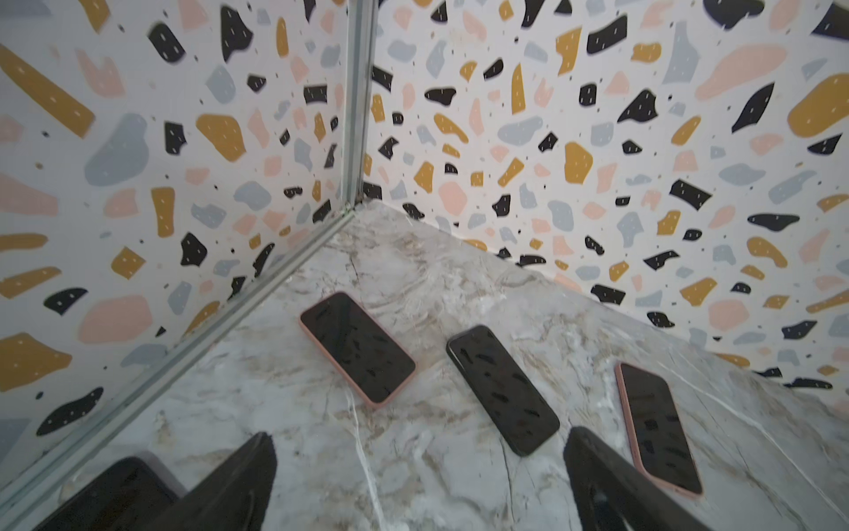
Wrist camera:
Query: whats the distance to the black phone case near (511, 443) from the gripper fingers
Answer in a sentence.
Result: Measured at the fingertips, my distance to the black phone case near (511, 443) is 27.8 cm.
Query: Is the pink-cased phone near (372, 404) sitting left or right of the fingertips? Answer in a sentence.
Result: The side of the gripper that the pink-cased phone near (372, 404) is on is the left.
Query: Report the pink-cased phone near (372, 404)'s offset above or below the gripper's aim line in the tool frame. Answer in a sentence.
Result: For the arm to point straight at the pink-cased phone near (372, 404), its up/down shift in the gripper's frame is 16.7 cm down.
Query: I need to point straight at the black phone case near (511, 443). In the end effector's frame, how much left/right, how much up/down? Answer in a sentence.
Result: In the gripper's own frame, pointing the fingers straight at the black phone case near (511, 443) calls for a shift of 10.4 cm right and 20.7 cm down.
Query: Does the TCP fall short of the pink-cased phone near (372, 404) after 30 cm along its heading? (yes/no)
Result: no
